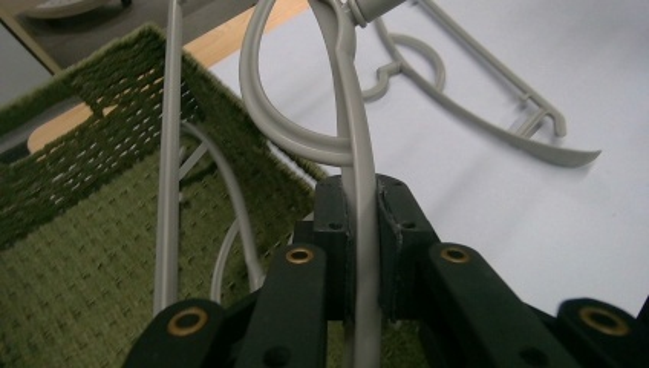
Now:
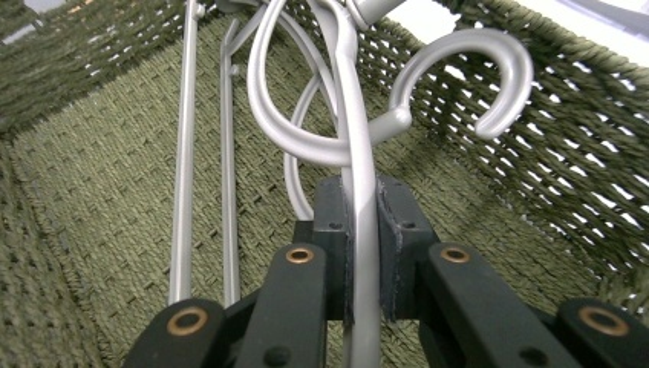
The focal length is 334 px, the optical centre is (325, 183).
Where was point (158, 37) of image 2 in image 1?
[136, 146]
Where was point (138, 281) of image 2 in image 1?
out of view
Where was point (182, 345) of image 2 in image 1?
on the gripper
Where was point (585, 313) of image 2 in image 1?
on the gripper
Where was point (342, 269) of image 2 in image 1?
on the gripper
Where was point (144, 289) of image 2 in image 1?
out of view
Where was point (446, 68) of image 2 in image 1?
hidden
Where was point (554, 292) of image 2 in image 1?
out of view
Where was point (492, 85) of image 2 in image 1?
hidden
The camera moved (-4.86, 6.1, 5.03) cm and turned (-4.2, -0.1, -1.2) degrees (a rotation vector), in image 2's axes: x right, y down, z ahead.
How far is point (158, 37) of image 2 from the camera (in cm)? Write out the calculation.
In image 1: (136, 146)
Lens distortion: small
With the camera's turn undone = (136, 146) rotated by (4.2, 0.1, 1.2) degrees = (136, 117)
Parallax in y = 117 - 37 = 80 px
Pixels from centre = 117 - 183 = -66 px
Depth = (focal length * move down - pixels from centre * move ahead) / parallax = (334 * 6.1 - (-66) * 5.03) / 80 = (2037.4 - (-331.98)) / 80 = 2369.38 / 80 = 29.6 cm
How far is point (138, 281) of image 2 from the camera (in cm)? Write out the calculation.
In image 1: out of view, so can't triangulate
Estimated depth ≈ 21.3 cm
